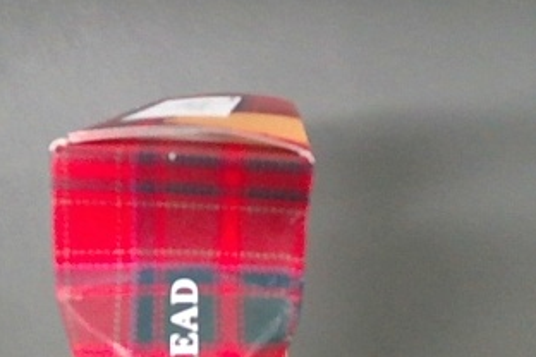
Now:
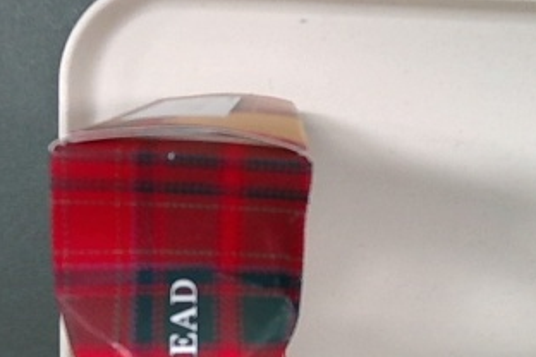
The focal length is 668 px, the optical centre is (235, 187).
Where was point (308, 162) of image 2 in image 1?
moved
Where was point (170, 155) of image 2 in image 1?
moved
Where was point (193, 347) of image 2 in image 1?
moved
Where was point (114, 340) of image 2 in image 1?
moved
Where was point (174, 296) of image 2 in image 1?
moved
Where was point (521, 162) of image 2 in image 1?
out of view
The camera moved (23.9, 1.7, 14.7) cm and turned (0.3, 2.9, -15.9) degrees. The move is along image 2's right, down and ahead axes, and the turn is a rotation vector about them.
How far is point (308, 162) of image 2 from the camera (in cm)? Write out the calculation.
In image 1: it moved, so can't triangulate
Depth ≈ 11.6 cm
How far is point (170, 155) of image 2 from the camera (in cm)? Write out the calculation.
In image 1: it moved, so can't triangulate
Depth ≈ 10.9 cm
